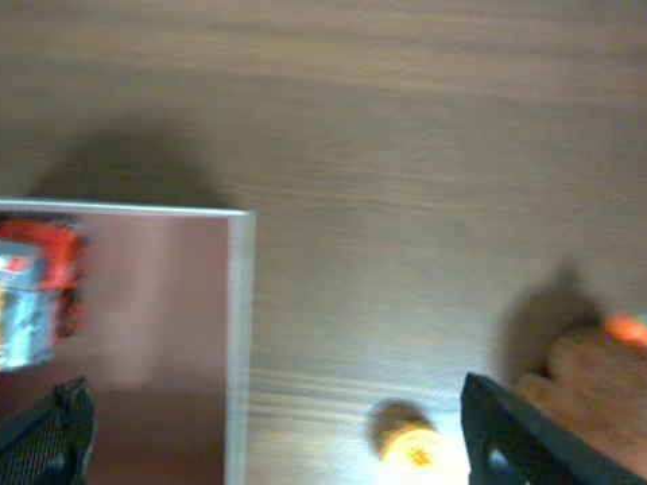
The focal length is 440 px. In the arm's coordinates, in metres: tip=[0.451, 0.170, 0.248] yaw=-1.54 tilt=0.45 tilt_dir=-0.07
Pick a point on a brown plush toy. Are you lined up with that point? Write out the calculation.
Brown plush toy: pixel (611, 391)
Going straight down, the gripper lands at: (253, 292)
Gap right in the image: about 0.249 m
Gap up in the image: about -0.065 m
Image right, in the arm's axes = (cos(yaw), sin(yaw)) = (cos(-1.54), sin(-1.54)) = (0.031, -1.000)
Image up, in the arm's axes = (-sin(yaw), cos(yaw)) = (1.000, 0.031)
Move = gap right * image right + gap up * image up = 0.249 * (0.031, -1.000) + (-0.065) * (1.000, 0.031) = (-0.057, -0.251) m
Target = tip + move = (0.451, 0.170) + (-0.057, -0.251) = (0.394, -0.081) m
Length of the move = sqrt((-0.057)^2 + (-0.251)^2) = 0.257 m
Lined up (within 0.02 m)? 0.257 >= 0.02, so no
